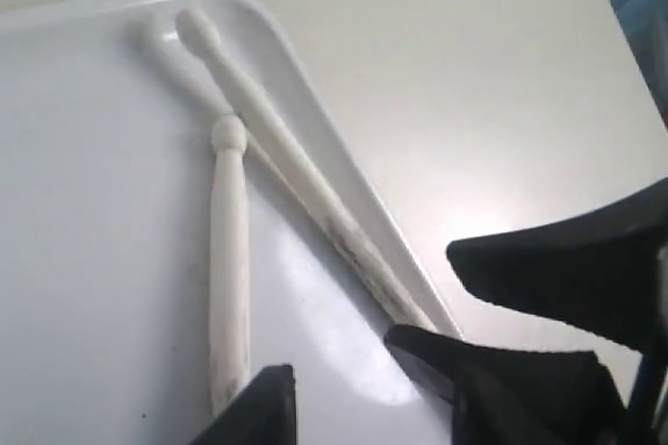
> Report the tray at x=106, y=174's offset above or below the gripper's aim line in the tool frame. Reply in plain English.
Go 2.7 centimeters up.
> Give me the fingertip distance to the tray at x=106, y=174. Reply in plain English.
About 13.5 centimeters straight-line.
